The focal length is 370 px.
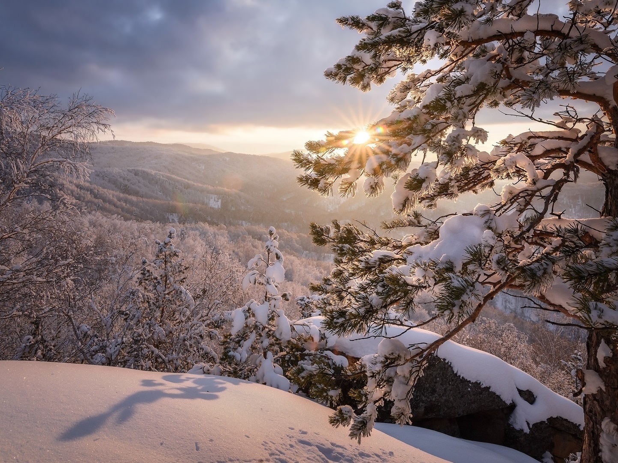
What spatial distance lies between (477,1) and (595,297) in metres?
2.45

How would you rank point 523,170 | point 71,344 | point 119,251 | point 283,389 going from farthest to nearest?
point 71,344
point 119,251
point 283,389
point 523,170

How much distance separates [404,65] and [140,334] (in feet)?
31.6

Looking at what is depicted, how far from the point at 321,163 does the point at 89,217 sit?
53.7 metres

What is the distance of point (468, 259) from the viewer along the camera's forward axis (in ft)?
8.19

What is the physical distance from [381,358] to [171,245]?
27.9ft

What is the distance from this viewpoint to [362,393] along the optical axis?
9.89ft

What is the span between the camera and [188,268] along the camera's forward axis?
1039 cm

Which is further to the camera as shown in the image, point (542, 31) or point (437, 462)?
point (437, 462)

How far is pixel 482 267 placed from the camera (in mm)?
2482

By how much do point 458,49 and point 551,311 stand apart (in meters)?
2.72

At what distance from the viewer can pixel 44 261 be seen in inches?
382

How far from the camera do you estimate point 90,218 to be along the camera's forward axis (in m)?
50.0

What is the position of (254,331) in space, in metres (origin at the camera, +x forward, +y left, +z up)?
(8.07, 1.19, -2.18)

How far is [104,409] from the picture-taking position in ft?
10.8

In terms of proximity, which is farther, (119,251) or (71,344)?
(71,344)

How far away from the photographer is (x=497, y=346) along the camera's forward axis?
30138 mm

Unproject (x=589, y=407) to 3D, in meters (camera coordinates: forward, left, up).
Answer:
(3.64, -2.76, -1.74)

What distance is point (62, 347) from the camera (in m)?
16.1

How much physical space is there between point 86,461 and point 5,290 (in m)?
8.76

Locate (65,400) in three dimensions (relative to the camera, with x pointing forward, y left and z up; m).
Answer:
(3.40, 2.23, -1.55)

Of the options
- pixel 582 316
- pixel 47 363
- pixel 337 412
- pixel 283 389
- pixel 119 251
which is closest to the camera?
pixel 582 316
